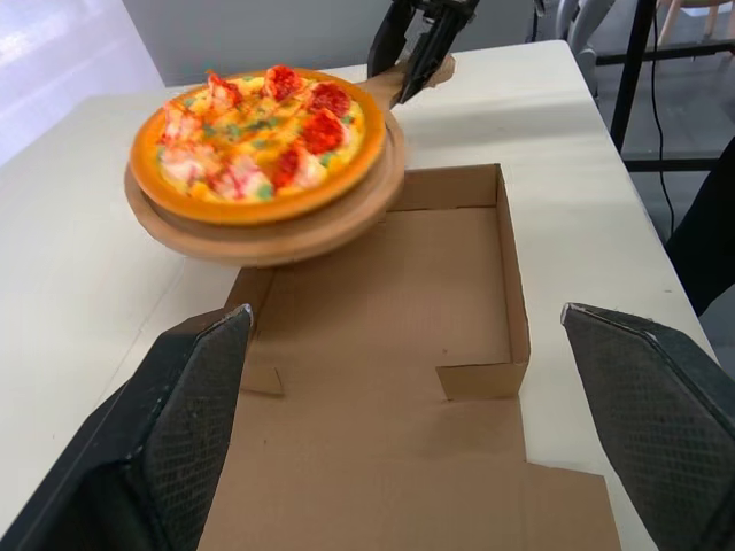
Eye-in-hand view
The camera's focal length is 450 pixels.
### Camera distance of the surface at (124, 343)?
~34.6 cm

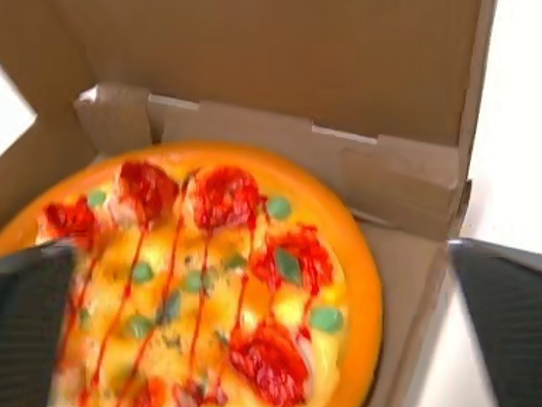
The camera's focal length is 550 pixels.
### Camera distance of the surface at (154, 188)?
~23.3 cm

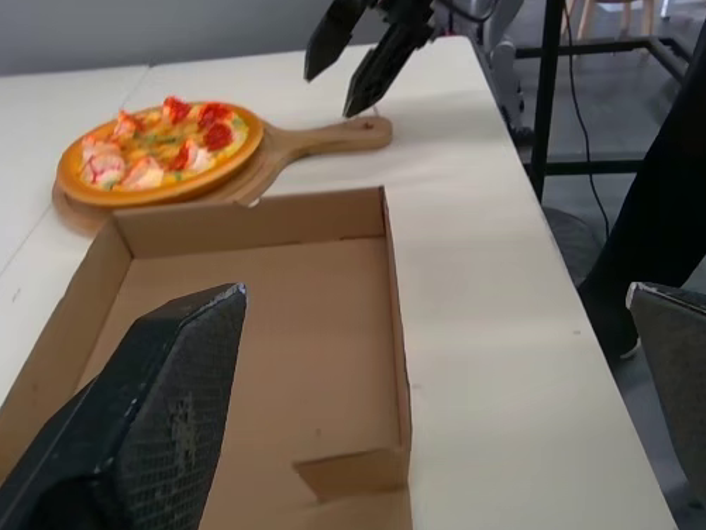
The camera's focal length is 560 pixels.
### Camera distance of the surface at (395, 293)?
~30.9 cm

